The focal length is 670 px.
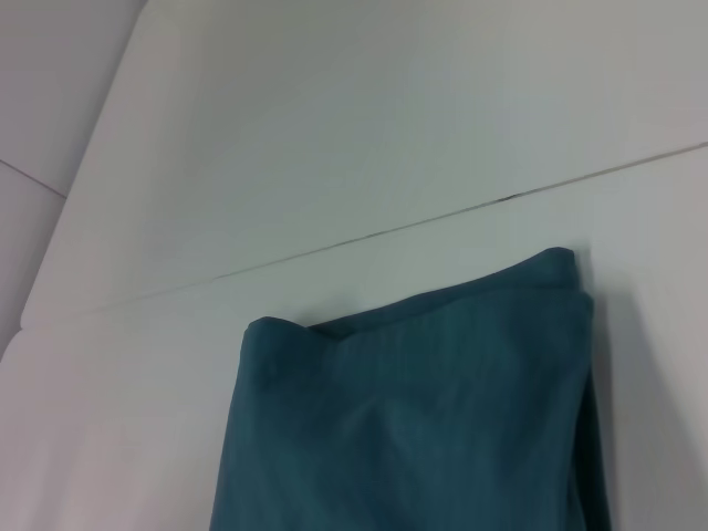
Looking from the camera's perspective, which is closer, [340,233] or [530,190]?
[530,190]

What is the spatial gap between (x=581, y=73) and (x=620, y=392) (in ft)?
0.70

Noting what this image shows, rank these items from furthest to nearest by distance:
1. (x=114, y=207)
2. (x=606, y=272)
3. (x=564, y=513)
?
(x=114, y=207) → (x=606, y=272) → (x=564, y=513)

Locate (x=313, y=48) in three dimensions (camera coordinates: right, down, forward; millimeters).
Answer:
(-47, -220, 677)

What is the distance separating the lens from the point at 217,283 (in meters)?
0.59

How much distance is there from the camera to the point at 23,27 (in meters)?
0.96

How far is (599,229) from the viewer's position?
37.0 cm

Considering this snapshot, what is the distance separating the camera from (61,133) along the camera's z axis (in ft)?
3.21

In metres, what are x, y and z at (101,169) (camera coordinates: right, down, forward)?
(-0.347, -0.130, 0.903)

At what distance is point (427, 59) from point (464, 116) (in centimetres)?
8.7

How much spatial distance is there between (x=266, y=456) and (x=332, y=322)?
114 mm

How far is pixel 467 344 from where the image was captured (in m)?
0.39

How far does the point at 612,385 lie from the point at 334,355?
0.18 meters

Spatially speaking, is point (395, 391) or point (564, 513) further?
point (395, 391)

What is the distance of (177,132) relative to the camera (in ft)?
2.62

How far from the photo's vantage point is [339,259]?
1.643ft

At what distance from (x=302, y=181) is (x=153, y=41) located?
55.2 centimetres

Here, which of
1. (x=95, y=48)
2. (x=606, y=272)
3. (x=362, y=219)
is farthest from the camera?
(x=95, y=48)

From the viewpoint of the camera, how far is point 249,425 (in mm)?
410

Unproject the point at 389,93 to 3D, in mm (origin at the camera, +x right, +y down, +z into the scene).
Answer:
(24, -144, 556)

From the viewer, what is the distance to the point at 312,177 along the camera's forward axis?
1.881 ft

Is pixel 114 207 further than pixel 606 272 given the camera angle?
Yes

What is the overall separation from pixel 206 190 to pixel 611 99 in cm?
41.8
